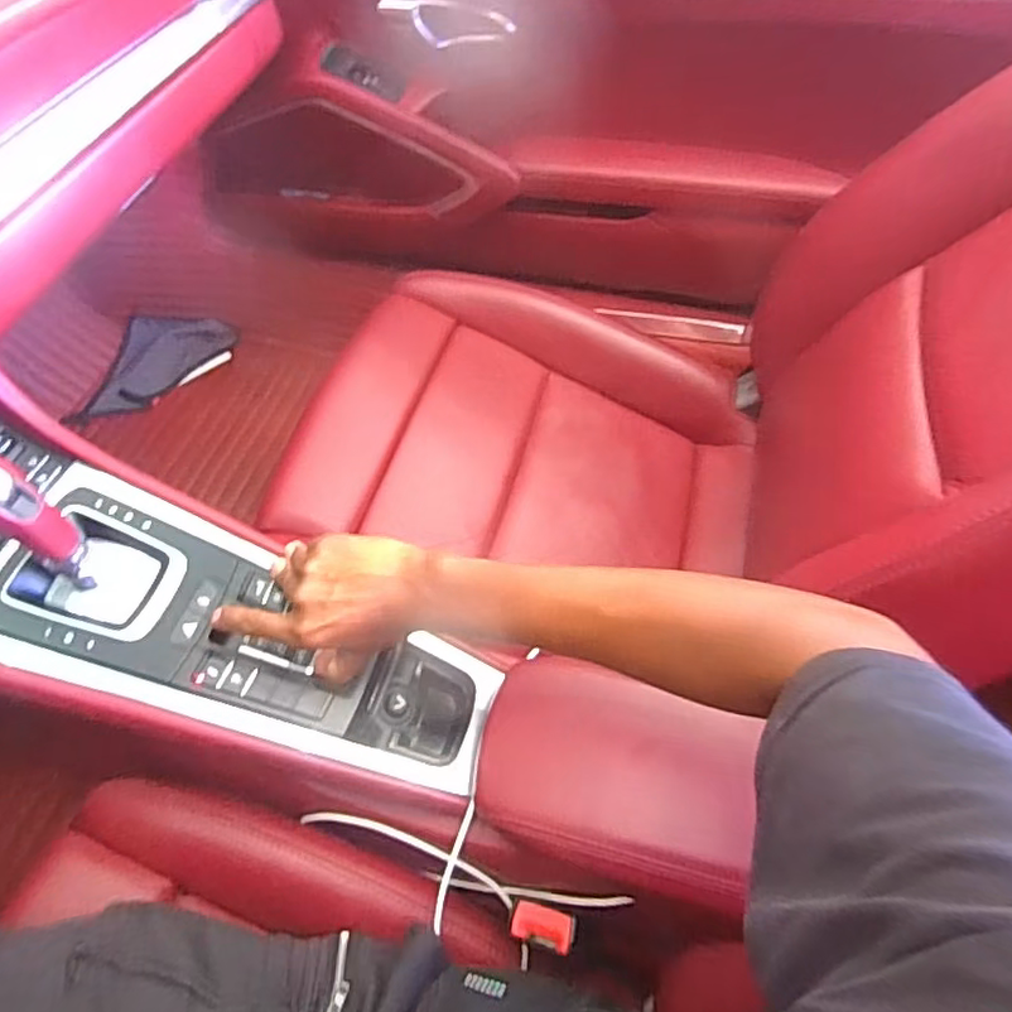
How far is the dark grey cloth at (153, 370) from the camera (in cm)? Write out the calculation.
Edges: (67, 422), (234, 328)
True size ≈ 30.8 cm
Size in pixels = √((234 - 67)² + (422 - 328)²) = 192 px
Focal length ≈ 730 px
Depth = focal length × true size / size in pixels = 730 × 30.8 / 192 = 117.1 cm
